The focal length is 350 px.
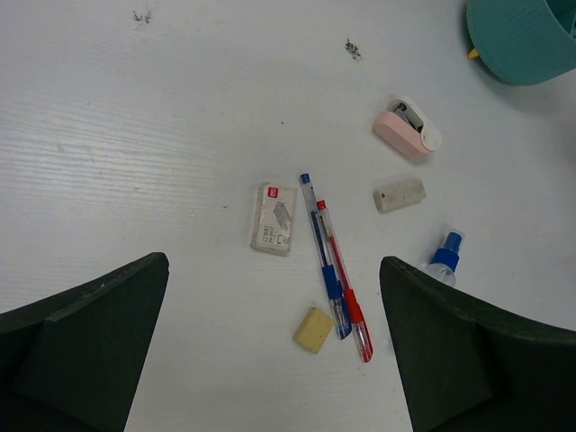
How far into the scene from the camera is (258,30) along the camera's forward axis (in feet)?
1.056

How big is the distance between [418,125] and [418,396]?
0.974 ft

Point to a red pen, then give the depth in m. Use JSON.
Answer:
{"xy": [346, 293], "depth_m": 0.312}

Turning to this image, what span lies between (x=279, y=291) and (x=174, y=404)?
11.6 cm

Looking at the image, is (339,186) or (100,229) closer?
(100,229)

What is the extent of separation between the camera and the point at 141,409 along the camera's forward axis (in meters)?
0.251

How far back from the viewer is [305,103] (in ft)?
1.079

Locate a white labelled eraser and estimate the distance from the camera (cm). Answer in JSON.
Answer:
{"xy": [274, 220], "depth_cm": 28.9}

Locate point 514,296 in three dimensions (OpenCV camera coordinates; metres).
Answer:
(0.258, 0.084, 0.390)

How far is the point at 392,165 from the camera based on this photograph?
354mm

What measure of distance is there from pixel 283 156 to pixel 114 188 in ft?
0.460

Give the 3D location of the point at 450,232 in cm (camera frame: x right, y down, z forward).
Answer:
(16.7, 1.1, 35.2)

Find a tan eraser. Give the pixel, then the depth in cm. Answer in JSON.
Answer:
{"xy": [312, 328], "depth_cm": 29.2}

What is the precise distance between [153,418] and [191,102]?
0.806 feet

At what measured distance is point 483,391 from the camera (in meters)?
0.071

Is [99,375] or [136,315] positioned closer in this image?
[99,375]

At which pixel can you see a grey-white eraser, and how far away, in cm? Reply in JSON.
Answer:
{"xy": [399, 194], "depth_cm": 34.0}

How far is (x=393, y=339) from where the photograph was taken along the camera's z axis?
130 mm

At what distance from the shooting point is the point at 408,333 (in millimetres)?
116

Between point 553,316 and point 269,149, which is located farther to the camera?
point 553,316

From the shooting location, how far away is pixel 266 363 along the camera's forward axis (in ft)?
0.938

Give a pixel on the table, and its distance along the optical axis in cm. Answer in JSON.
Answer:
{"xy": [274, 360], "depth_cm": 28.8}

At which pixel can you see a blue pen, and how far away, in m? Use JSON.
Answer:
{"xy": [325, 261], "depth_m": 0.313}
